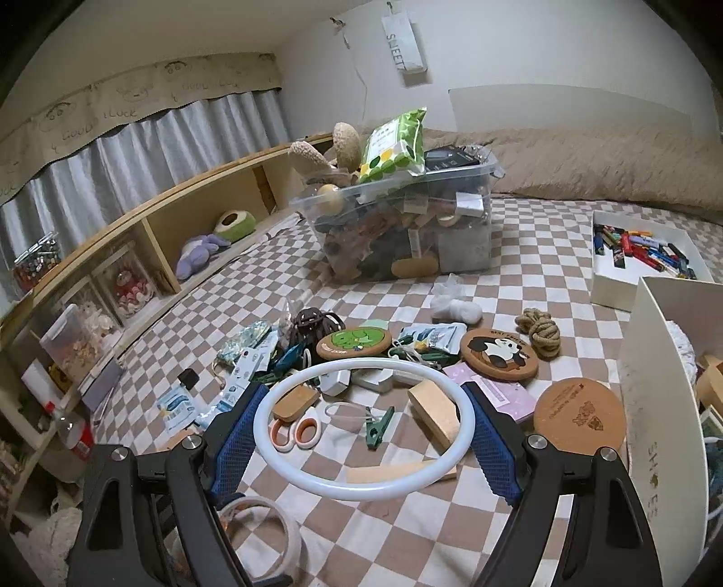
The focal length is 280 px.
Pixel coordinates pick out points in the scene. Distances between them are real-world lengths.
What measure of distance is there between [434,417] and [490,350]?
108mm

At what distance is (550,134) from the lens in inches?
25.67

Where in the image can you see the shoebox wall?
(655,407)

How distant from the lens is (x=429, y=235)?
46.7cm

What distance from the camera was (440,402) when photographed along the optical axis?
0.240 m

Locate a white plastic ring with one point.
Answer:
[362,492]

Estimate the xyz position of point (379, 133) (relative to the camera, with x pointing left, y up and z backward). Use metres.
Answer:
(-0.027, 0.319, -0.429)

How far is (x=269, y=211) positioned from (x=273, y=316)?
88.4 centimetres

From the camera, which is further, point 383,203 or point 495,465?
point 383,203

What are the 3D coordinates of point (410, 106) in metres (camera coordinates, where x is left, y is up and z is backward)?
(-0.203, 0.889, -0.965)

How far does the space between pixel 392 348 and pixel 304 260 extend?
44.9 centimetres

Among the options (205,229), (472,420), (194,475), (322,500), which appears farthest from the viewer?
(205,229)

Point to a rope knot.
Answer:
(540, 332)

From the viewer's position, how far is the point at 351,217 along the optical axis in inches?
18.85

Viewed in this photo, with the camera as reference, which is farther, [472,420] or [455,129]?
[455,129]

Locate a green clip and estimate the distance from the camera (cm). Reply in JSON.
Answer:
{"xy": [377, 429], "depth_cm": 26.4}

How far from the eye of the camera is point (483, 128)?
88.7 centimetres

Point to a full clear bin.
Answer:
[452, 244]

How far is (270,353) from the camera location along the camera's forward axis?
394 mm

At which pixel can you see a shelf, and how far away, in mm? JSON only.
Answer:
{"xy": [136, 235], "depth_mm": 579}

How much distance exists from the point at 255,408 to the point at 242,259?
817 mm

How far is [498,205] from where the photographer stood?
2.336 feet

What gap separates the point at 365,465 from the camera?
0.240 m
